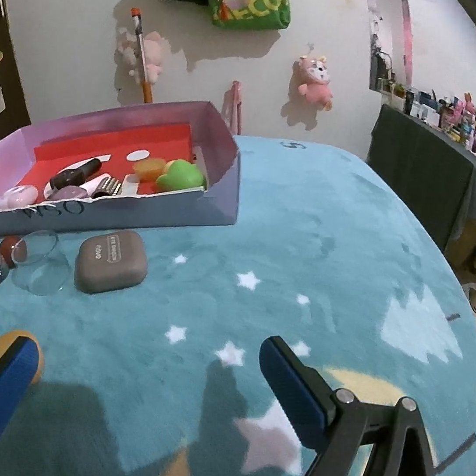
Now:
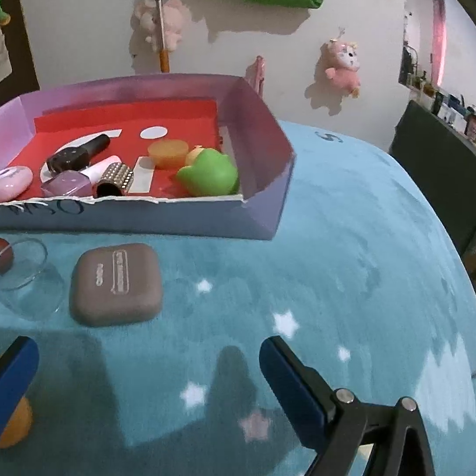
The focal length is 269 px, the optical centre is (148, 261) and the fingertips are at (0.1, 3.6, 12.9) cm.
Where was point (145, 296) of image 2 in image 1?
[134, 262]
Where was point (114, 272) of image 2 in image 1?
[109, 249]
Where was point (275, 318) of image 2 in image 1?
[239, 277]
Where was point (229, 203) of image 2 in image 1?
[194, 193]
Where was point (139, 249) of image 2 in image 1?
[127, 234]
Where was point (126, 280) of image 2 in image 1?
[118, 252]
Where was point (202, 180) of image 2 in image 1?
[175, 183]
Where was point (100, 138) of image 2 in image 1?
[93, 162]
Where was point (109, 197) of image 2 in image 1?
[103, 197]
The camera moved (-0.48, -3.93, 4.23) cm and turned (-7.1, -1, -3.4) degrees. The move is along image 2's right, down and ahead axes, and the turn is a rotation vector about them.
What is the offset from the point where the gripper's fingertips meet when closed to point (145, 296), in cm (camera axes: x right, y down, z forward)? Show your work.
In image 1: (134, 262)
Lens distortion: small
With the camera's turn undone = (134, 262) rotated by (7.1, 1, 3.4) degrees = (140, 228)
Disparity in y = 228 - 296 = -68 px
Pixels from centre = 228 - 261 = -33 px
Depth = (focal length * move down - pixels from centre * move ahead) / disparity = (269 * (-3.93) - (-33) * 4.23) / (-68) = (-1057.17 - (-139.59)) / (-68) = -917.58 / (-68) = 13.5 cm
Right of the camera = (x - centre x) * depth / focal length = (145 - 148) * 13.5 / 269 = -0.2 cm
Down from the camera = (y - centre y) * depth / focal length = (296 - 261) * 13.5 / 269 = 1.8 cm
From the fingertips = (right, down, depth) - fingertips = (-0.2, 1.8, 13.5) - (0.1, 3.6, 12.9) = (-0.3, -1.8, 0.6) cm
Would closing now pinch that exact spot? maybe
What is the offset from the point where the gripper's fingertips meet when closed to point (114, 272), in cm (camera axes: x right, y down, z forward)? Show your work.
In image 1: (109, 249)
Lens distortion: small
With the camera's turn undone = (109, 249) rotated by (7.1, 1, 3.4) degrees = (115, 213)
Disparity in y = 213 - 272 = -59 px
Pixels from centre = 213 - 261 = -48 px
Depth = (focal length * move down - pixels from centre * move ahead) / disparity = (269 * (-3.93) - (-48) * 4.23) / (-59) = (-1057.17 - (-203.04)) / (-59) = -854.13 / (-59) = 14.5 cm
Right of the camera = (x - centre x) * depth / focal length = (114 - 148) * 14.5 / 269 = -1.8 cm
Down from the camera = (y - centre y) * depth / focal length = (272 - 261) * 14.5 / 269 = 0.6 cm
From the fingertips = (right, down, depth) - fingertips = (-1.8, 0.6, 14.5) - (0.1, 3.6, 12.9) = (-1.9, -3.0, 1.6) cm
Would closing now pinch that exact spot? no
